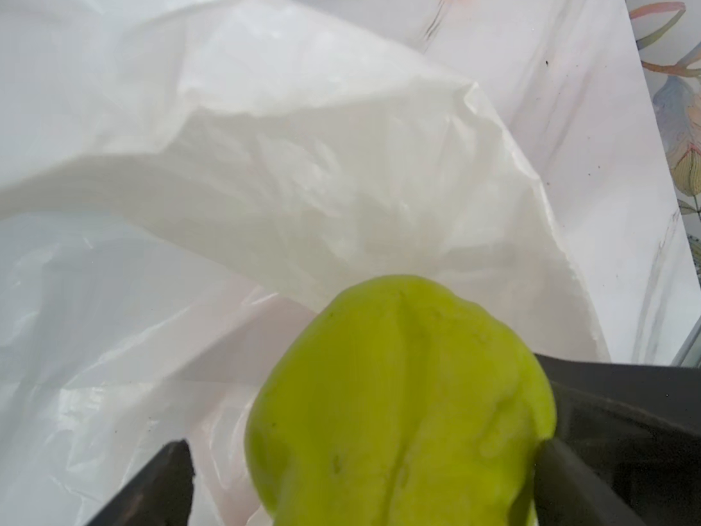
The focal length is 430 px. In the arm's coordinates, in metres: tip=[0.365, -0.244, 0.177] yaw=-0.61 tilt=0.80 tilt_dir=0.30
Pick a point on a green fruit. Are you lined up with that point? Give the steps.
Green fruit: pixel (399, 433)
Going straight down, the gripper lands at: (359, 471)
Gap right in the picture: about -0.001 m
Gap up in the picture: about 0.012 m
Picture right, in the arm's axes = (cos(yaw), sin(yaw)) = (cos(-0.61), sin(-0.61)) = (0.820, -0.573)
Picture up, in the arm's axes = (-sin(yaw), cos(yaw)) = (0.573, 0.820)
Move = gap right * picture right + gap up * picture up = -0.001 * (0.820, -0.573) + 0.012 * (0.573, 0.820) = (0.006, 0.010) m
New position = tip + move = (0.365, -0.244) + (0.006, 0.010) = (0.371, -0.234) m
Length of the move = sqrt(0.006^2 + 0.010^2) = 0.012 m
Lined up (within 0.02 m)? 0.012 < 0.02, so yes
